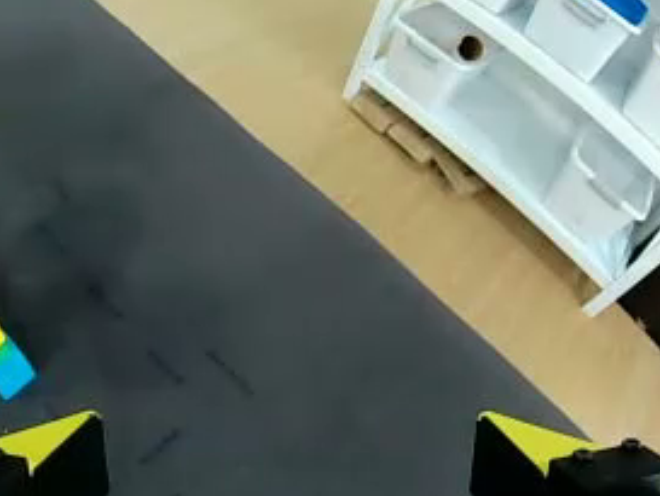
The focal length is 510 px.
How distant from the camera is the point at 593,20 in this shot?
1.06m

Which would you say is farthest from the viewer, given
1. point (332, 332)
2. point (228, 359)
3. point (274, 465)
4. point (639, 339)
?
point (639, 339)

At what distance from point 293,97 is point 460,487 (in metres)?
1.49

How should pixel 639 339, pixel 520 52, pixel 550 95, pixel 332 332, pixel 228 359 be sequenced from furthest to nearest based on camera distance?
1. pixel 550 95
2. pixel 639 339
3. pixel 520 52
4. pixel 332 332
5. pixel 228 359

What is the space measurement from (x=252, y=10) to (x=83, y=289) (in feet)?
6.01

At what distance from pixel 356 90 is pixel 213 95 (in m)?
0.49

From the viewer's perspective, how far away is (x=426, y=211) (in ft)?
5.02

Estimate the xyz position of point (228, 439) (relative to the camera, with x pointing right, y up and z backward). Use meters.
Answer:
(-0.068, -0.130, -0.327)

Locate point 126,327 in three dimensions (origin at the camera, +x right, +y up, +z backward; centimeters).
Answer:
(-14.7, -5.8, -34.8)

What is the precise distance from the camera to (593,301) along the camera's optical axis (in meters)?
1.46

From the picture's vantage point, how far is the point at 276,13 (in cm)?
193.3

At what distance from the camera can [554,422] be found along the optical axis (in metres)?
0.41

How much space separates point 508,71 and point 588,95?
67.1cm

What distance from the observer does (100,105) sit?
45.8cm

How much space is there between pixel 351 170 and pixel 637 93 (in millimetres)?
865

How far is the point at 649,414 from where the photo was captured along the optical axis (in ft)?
4.31

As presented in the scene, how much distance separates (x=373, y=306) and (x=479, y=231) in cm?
120.9

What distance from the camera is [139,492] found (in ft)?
0.94

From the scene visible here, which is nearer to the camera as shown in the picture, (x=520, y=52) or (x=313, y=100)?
(x=520, y=52)

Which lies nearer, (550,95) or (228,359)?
(228,359)

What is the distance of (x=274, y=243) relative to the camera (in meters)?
0.43

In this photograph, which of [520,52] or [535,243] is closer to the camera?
[520,52]

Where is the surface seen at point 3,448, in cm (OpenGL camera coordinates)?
(-5.8, -3.6, -7.3)
